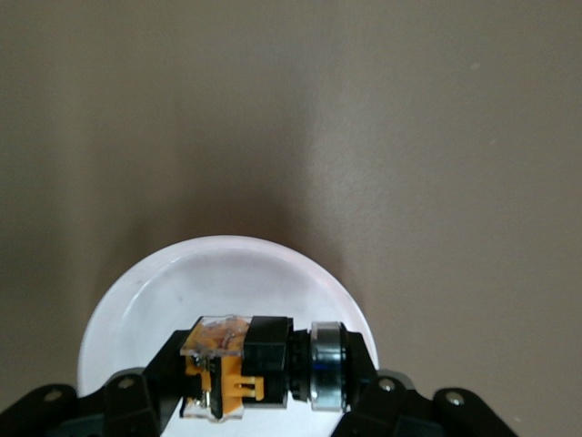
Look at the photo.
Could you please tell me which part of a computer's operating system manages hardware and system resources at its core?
The kernel
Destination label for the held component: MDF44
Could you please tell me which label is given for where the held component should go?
The destination label given is MDF44.
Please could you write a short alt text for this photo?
A black gripper holds a small black, orange and metallic component above a round white plate on a plain brownish surface.
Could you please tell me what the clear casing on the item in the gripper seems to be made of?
It seems to be made of transparent plastic.
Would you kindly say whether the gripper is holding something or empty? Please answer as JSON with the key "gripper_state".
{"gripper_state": "holding something"}
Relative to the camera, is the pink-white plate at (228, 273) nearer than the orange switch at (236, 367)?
no
